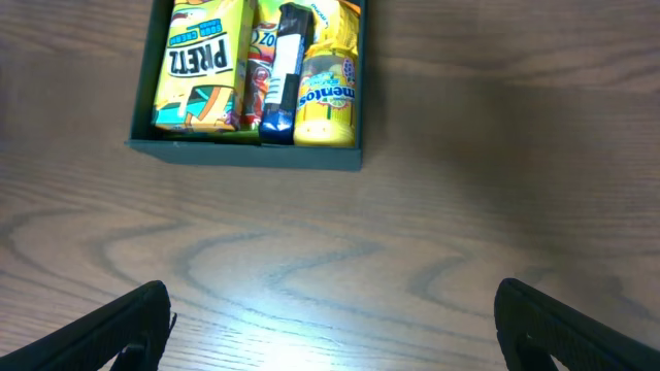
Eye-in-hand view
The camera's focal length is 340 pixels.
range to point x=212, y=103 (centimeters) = 29.7
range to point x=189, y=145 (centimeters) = 27.5
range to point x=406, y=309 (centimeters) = 31.3
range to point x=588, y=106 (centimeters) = 33.1
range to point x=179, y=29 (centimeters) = 31.1
